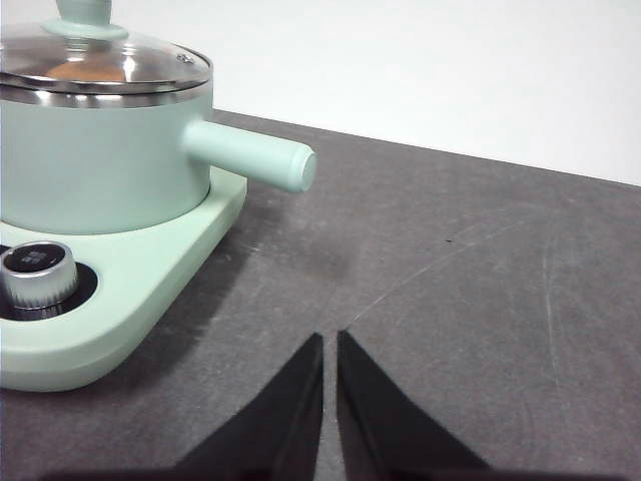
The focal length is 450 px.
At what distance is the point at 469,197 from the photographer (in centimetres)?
56.2

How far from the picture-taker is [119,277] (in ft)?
0.829

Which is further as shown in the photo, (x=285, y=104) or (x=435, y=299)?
(x=285, y=104)

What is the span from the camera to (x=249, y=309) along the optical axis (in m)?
0.328

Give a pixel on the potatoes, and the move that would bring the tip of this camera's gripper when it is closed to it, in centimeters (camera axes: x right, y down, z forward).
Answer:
[85, 73], offset (-13.3, -12.0, 12.3)

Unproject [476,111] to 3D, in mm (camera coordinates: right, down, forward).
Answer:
(219, -189, 673)

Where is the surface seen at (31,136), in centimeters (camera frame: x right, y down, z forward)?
(-16.2, -5.6, 24.7)

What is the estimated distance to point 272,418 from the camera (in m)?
0.079

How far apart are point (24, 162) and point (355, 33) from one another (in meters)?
0.513

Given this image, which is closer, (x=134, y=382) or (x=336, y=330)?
(x=134, y=382)

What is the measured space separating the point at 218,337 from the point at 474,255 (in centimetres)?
26.2

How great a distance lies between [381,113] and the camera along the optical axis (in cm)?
69.6

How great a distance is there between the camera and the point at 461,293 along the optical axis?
382mm

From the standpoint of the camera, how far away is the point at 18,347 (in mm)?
203

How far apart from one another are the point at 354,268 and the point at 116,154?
20.8cm

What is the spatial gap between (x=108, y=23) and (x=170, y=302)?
184 millimetres

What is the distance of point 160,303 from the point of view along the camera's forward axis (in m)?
0.259

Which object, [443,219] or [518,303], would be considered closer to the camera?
[518,303]
